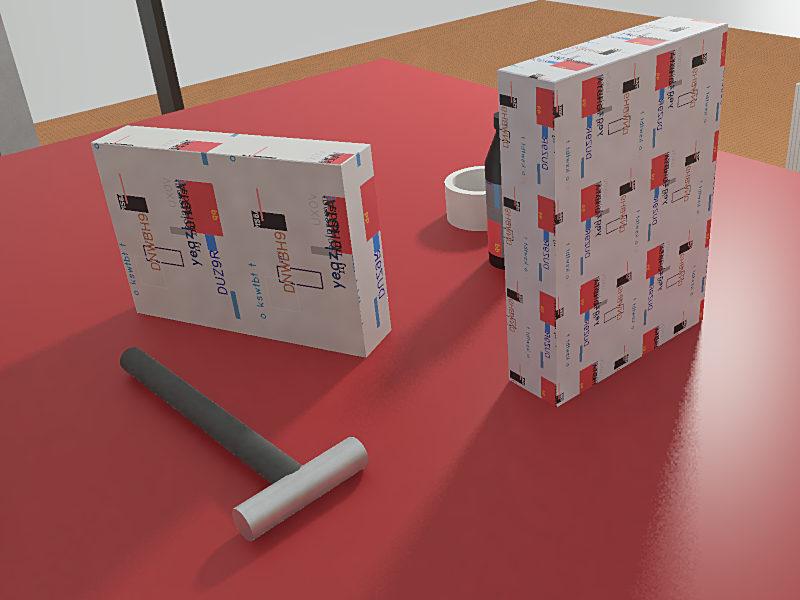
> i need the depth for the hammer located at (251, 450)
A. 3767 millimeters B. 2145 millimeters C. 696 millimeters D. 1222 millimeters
C. 696 millimeters
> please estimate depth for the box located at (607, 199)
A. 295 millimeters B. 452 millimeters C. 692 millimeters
C. 692 millimeters
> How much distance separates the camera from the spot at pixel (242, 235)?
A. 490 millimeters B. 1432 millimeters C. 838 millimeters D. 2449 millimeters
C. 838 millimeters
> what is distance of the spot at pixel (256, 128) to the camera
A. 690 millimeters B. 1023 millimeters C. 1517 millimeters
C. 1517 millimeters
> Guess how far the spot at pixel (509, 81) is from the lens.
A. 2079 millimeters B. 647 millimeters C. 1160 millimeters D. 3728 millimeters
B. 647 millimeters
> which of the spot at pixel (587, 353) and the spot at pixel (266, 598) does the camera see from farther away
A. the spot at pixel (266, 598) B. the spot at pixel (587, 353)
B. the spot at pixel (587, 353)
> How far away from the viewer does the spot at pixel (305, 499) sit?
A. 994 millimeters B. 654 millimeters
B. 654 millimeters
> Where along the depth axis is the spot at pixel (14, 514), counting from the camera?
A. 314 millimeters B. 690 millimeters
B. 690 millimeters
